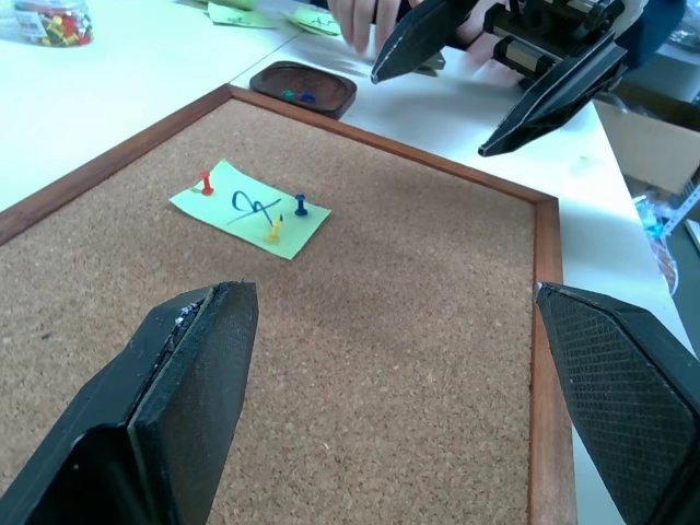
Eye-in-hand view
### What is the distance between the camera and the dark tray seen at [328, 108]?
15 inches.

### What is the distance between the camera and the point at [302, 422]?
7 inches.

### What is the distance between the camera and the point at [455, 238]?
11 inches.

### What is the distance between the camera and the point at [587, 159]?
17 inches.

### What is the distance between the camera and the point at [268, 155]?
12 inches.

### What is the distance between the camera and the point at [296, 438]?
7 inches.

